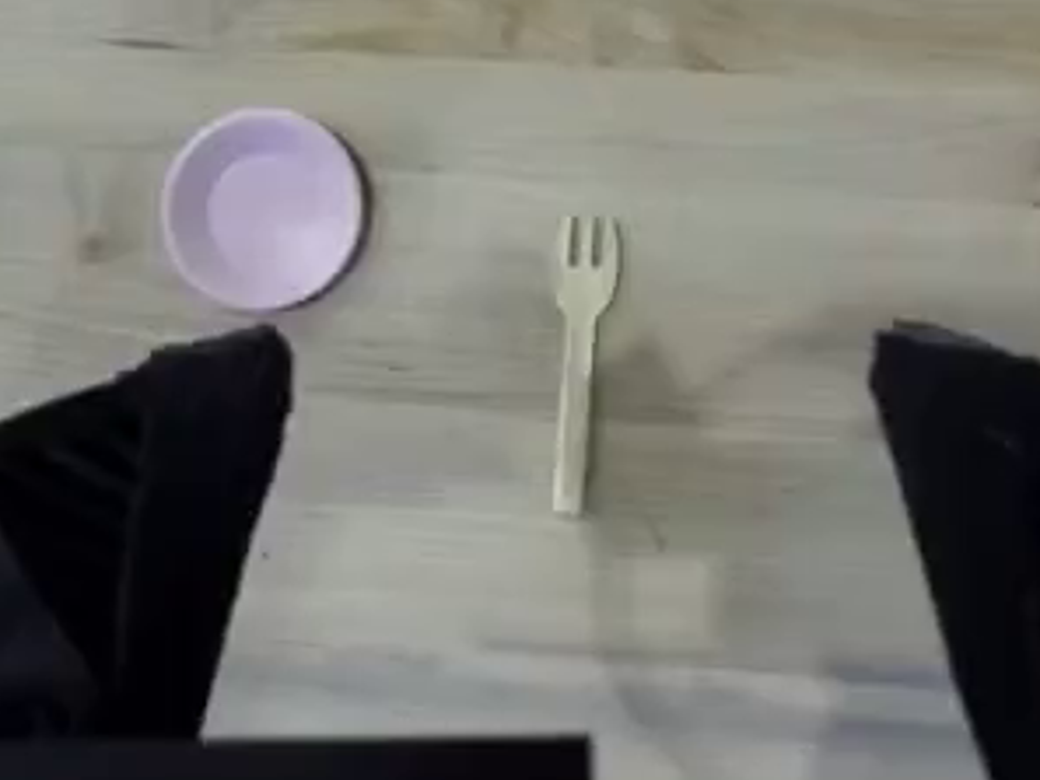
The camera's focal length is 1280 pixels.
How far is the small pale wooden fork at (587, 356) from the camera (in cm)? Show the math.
Real span ~ 10.4 cm
Edge pixels: (586, 491), (590, 219)
Span in pixels = sqrt((590 - 586)**2 + (491 - 219)**2) = 272 px
Depth = focal length * real span / span in pixels = 1280 * 10.4 / 272 = 48.9 cm
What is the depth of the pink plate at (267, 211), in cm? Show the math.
Real span ~ 8.3 cm
Edge pixels: (159, 211), (369, 211)
Span in pixels = 369 - 159 = 210 px
Depth = focal length * real span / span in pixels = 1280 * 8.3 / 210 = 50.6 cm
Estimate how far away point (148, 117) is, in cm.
51.5
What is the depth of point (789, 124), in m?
0.491
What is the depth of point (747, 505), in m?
0.479
